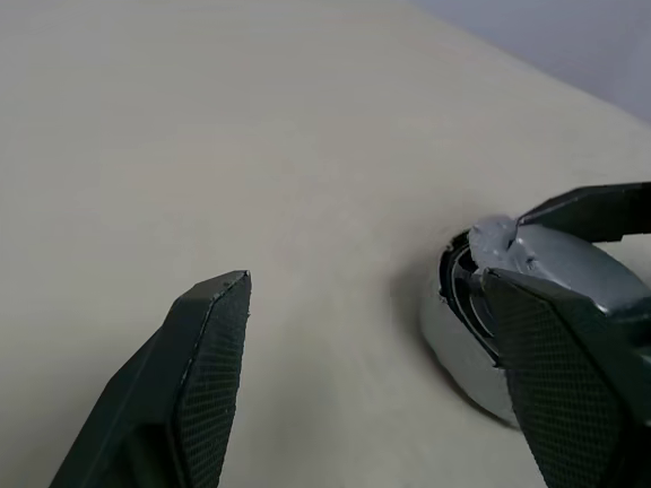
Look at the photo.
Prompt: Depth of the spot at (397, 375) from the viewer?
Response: approximately 16.8 centimetres

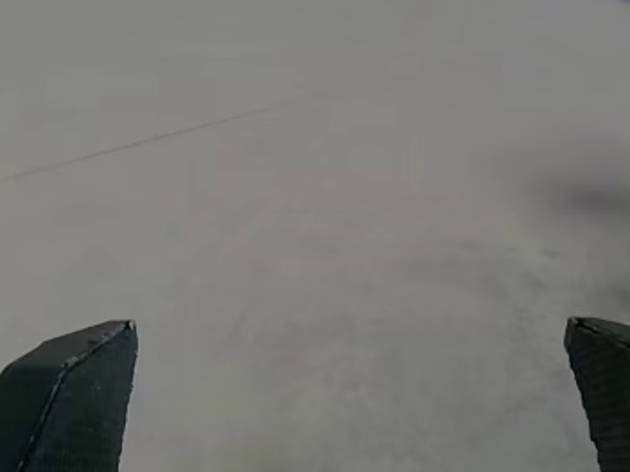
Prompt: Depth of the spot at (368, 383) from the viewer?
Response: approximately 20.6 centimetres

